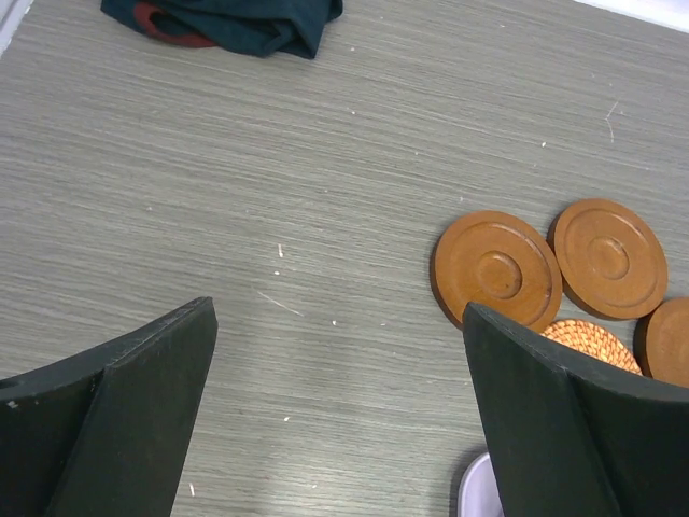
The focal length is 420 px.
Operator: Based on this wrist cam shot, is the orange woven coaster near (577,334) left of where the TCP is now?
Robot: nope
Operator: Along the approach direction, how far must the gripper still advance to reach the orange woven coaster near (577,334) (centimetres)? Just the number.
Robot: 8.5
